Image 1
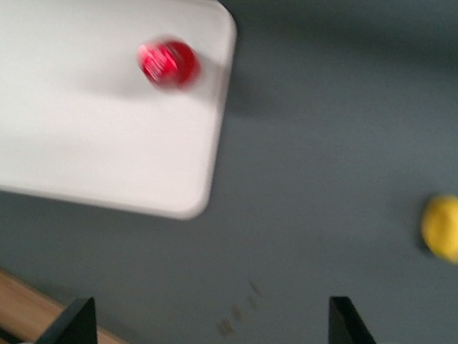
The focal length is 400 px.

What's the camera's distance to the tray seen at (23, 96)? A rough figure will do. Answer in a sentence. In camera coordinates, the tray seen at (23, 96) has a depth of 48cm.
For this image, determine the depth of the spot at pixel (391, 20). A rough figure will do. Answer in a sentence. From the lens, the spot at pixel (391, 20) is about 48cm away.
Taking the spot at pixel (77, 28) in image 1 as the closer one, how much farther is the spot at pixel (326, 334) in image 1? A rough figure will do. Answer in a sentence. Along the optical axis, the spot at pixel (326, 334) in image 1 is offset behind the spot at pixel (77, 28) in image 1 by 10cm.
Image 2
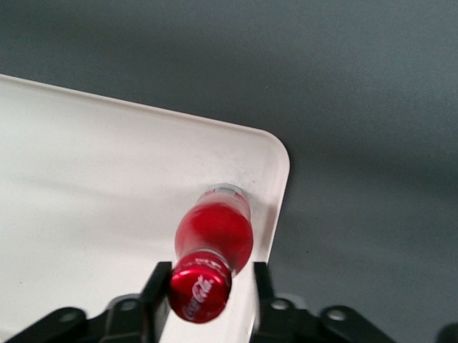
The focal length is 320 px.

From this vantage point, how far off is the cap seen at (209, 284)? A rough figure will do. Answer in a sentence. In this image, the depth of the cap seen at (209, 284) is roughly 13cm.
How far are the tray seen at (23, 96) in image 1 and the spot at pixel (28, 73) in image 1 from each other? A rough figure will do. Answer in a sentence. Measured point to point, the tray seen at (23, 96) in image 1 and the spot at pixel (28, 73) in image 1 are 3cm apart.
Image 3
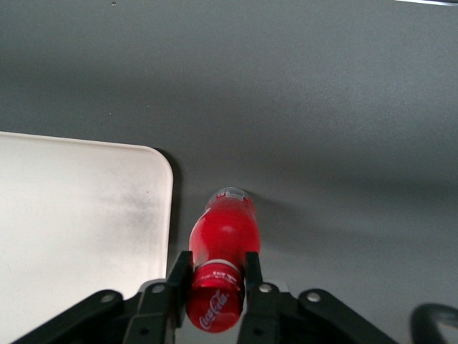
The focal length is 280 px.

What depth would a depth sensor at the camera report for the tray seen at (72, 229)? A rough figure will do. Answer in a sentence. Looking through the camera, the tray seen at (72, 229) is about 31cm away.
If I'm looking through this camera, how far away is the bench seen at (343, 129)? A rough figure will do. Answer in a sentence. From where the picture was taken, the bench seen at (343, 129) is about 30cm away.
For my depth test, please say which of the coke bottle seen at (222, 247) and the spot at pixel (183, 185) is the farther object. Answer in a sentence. Seen from the camera, of the coke bottle seen at (222, 247) and the spot at pixel (183, 185) the further one is the spot at pixel (183, 185).
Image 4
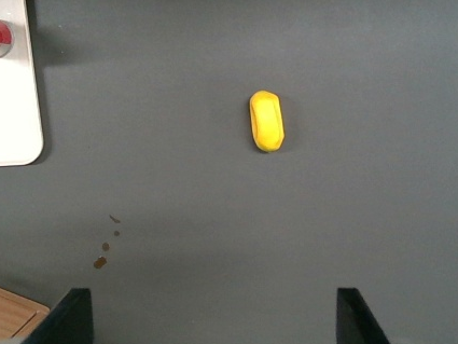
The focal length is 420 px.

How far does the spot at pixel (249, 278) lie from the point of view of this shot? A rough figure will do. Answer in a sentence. From where the picture was taken, the spot at pixel (249, 278) is about 63cm away.
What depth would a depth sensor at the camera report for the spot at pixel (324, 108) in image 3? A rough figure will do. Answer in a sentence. The camera sees the spot at pixel (324, 108) in image 3 at a depth of 30cm.
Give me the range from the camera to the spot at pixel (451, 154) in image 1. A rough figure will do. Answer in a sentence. From where the picture was taken, the spot at pixel (451, 154) in image 1 is about 52cm away.
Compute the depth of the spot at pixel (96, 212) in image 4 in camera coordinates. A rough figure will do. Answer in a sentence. The spot at pixel (96, 212) in image 4 lies at roughly 62cm from the camera.
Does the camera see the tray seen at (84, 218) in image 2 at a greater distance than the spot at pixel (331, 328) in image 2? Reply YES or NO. YES.
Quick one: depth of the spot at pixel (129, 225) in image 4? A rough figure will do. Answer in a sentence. The camera depth at the spot at pixel (129, 225) in image 4 is 63cm.
